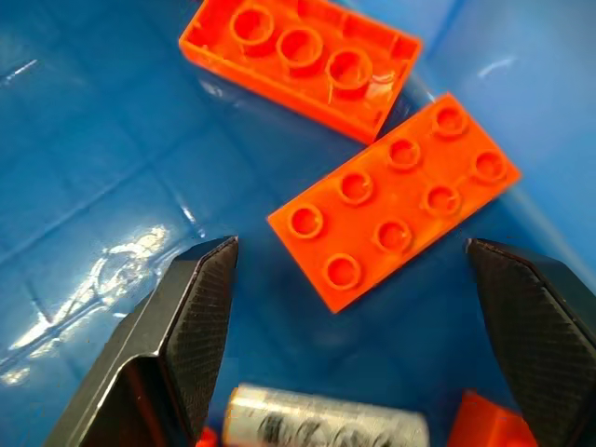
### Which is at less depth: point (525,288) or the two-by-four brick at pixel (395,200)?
The nearer one is point (525,288).

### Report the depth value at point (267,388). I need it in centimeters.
9.4 centimeters or so.

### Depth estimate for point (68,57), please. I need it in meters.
It's roughly 0.121 meters from the lens.

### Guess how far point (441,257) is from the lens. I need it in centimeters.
Depth: 10.2 centimeters.

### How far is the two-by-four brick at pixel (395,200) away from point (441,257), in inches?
approx 0.9 inches

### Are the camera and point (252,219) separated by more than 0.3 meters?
No.

